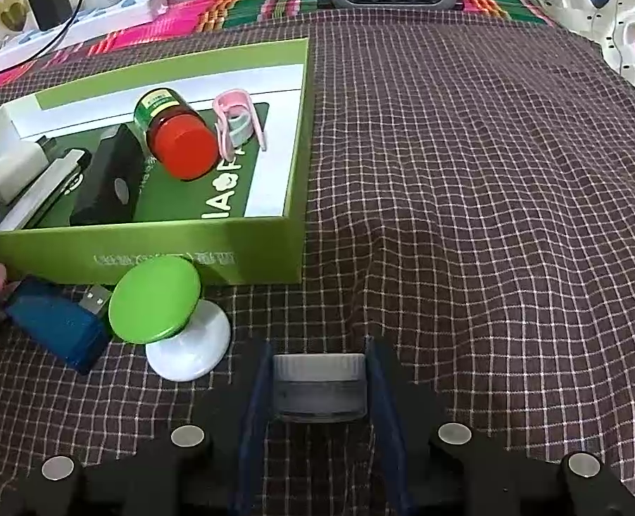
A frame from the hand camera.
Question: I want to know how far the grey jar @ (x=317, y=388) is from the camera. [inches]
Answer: 4

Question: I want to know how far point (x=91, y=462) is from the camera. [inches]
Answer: 5

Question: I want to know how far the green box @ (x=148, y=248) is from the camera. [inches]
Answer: 6

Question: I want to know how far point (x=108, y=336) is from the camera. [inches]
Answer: 6

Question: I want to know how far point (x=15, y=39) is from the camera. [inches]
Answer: 17

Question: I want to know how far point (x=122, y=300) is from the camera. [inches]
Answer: 5

